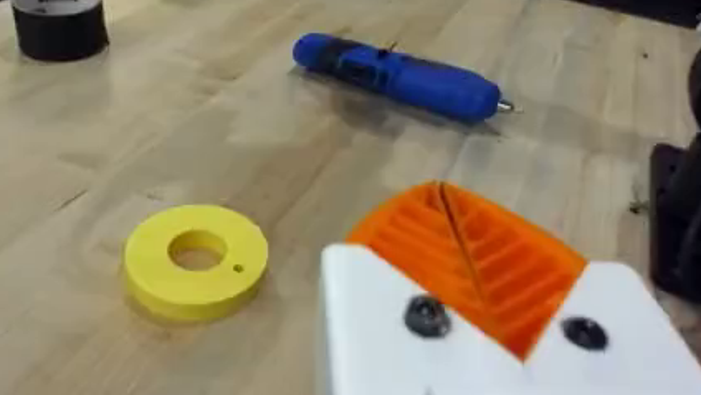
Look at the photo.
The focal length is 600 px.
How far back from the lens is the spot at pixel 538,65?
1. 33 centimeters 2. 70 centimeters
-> 2
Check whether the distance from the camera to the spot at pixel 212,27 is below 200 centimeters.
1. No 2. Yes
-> 2
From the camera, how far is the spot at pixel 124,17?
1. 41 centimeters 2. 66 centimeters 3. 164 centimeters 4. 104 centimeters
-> 2
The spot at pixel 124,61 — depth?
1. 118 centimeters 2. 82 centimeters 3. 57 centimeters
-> 3
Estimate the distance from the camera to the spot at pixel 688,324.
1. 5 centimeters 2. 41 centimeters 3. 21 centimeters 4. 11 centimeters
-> 2
